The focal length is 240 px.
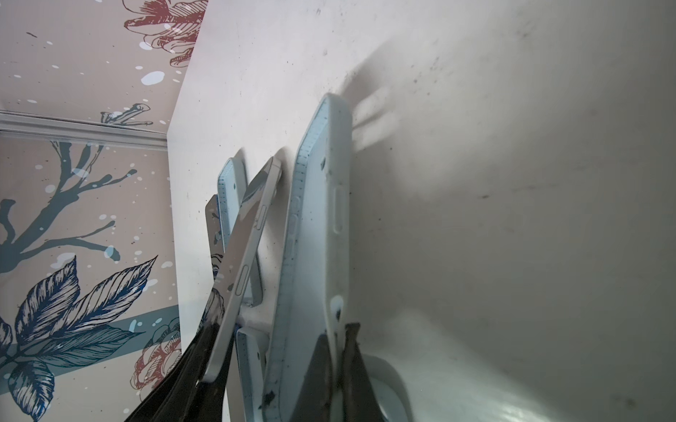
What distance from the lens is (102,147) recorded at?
65.2cm

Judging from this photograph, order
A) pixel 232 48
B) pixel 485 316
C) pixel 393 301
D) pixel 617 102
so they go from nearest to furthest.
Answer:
pixel 617 102 < pixel 485 316 < pixel 393 301 < pixel 232 48

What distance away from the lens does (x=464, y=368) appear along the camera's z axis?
99mm

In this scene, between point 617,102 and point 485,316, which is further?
point 485,316

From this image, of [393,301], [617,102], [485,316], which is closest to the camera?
[617,102]

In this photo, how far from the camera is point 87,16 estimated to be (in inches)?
14.22

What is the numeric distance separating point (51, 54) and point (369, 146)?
0.63 metres

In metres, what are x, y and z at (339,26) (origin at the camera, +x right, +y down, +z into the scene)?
(0.001, -0.102, 0.142)

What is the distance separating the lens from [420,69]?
0.10m

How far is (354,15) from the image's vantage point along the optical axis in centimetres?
13.2

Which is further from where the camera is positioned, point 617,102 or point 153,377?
point 153,377

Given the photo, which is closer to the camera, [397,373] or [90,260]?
[397,373]

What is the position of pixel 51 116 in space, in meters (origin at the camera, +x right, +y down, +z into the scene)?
(-0.678, -0.211, 0.570)

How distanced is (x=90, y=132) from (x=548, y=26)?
90.1 cm

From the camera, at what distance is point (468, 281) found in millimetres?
96

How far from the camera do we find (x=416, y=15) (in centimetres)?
10.5

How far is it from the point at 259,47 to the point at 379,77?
16.0 cm

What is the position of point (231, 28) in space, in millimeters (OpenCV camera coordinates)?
(-122, -196, 276)

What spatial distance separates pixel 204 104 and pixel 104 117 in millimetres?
442

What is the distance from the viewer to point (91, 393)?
58.7 centimetres

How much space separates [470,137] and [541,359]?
2.93 inches

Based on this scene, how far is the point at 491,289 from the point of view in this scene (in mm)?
91

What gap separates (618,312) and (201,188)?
0.47 m
